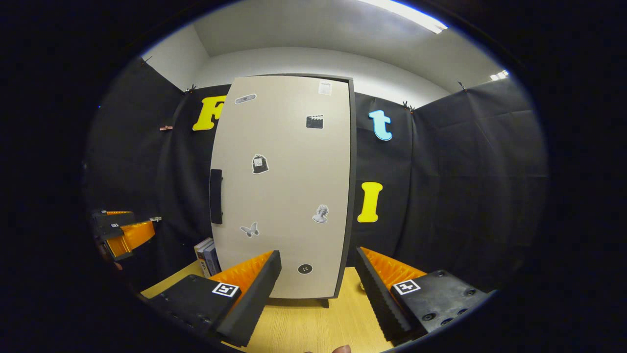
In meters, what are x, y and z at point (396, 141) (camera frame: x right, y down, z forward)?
(0.617, -0.326, 1.038)

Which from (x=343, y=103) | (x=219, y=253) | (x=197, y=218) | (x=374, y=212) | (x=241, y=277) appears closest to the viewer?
(x=241, y=277)

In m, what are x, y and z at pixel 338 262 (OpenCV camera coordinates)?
(0.065, 0.256, 0.378)

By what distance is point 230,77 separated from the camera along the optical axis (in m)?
0.832

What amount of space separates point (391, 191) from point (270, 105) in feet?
3.309

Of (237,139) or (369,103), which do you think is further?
(369,103)

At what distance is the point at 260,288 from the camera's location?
0.083 metres

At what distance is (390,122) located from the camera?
103.6 centimetres

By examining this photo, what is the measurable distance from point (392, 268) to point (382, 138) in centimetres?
109.5

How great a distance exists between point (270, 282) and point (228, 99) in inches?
17.63

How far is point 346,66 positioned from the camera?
3.501 feet

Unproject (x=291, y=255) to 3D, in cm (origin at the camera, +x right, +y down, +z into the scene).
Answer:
(-5.8, 21.0, 34.6)

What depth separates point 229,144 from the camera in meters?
0.324

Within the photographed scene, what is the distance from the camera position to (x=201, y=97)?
72.3 centimetres

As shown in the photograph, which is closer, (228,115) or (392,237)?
(228,115)

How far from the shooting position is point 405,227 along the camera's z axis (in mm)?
1009

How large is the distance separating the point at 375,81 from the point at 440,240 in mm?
1521

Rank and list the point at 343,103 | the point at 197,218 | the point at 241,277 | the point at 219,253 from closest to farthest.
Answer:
1. the point at 241,277
2. the point at 219,253
3. the point at 343,103
4. the point at 197,218

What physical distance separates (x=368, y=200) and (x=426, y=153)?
0.584 meters

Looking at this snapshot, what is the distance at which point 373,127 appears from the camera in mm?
1010

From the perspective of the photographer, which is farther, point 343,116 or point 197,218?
point 197,218

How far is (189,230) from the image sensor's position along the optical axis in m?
0.693

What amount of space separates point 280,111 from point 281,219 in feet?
0.970
